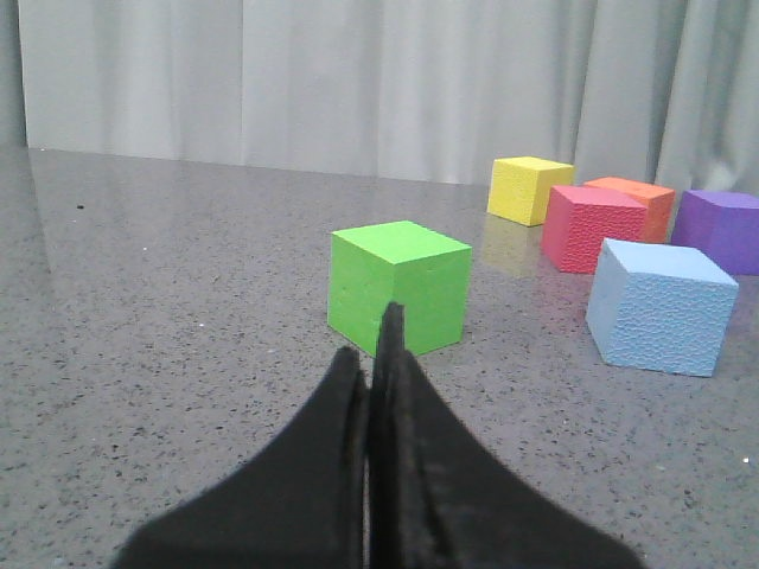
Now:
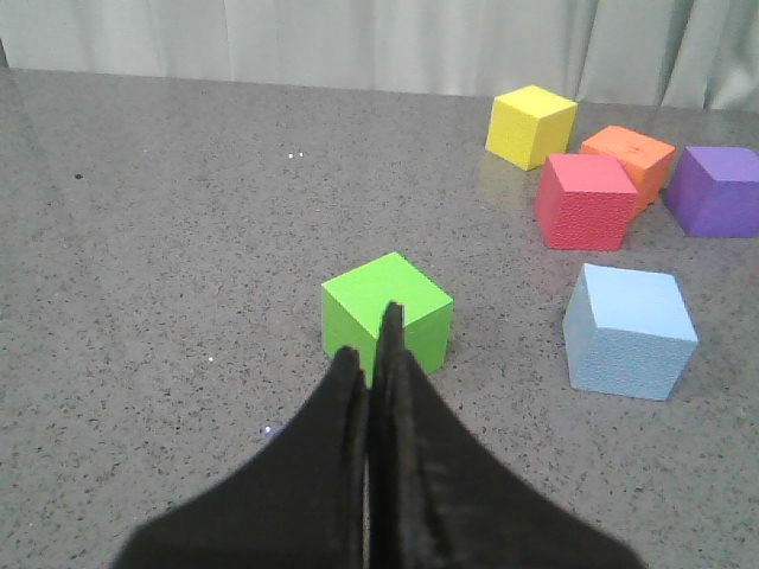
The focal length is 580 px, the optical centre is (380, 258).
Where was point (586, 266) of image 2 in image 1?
[607, 240]
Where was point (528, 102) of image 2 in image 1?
[527, 162]
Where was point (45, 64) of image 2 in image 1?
[64, 147]
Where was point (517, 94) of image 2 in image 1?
[515, 159]
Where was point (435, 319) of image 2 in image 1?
[453, 264]
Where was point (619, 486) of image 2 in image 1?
[677, 440]
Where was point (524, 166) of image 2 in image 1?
[527, 222]
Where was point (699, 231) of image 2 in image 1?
hidden
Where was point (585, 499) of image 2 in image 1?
[640, 448]
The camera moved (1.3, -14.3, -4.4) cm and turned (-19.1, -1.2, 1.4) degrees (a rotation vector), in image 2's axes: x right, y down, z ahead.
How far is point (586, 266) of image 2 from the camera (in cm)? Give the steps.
In image 1: (607, 240)
Lens distortion: small
With the camera's turn undone = (607, 240) rotated by (19.1, 1.2, -1.4) degrees = (635, 29)
Shift in y = 29 - 266 = -237 px
Pixels from centre = 29 - 258 = -229 px
Depth = (focal length * move down - pixels from centre * move ahead) / shift = (580 * (-14.3) - (-229) * (-4.4)) / (-237) = (-8294 - 1007.6) / (-237) = -9301.6 / (-237) = 39.2 cm
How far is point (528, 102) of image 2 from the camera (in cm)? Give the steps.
In image 1: (527, 162)
Lens distortion: small
With the camera's turn undone = (527, 162) rotated by (19.1, 1.2, -1.4) degrees = (554, -63)
Shift in y = -63 - 102 = -165 px
Pixels from centre = -63 - 258 = -321 px
Depth = (focal length * move down - pixels from centre * move ahead) / shift = (580 * (-14.3) - (-321) * (-4.4)) / (-165) = (-8294 - 1412.4) / (-165) = -9706.4 / (-165) = 58.8 cm
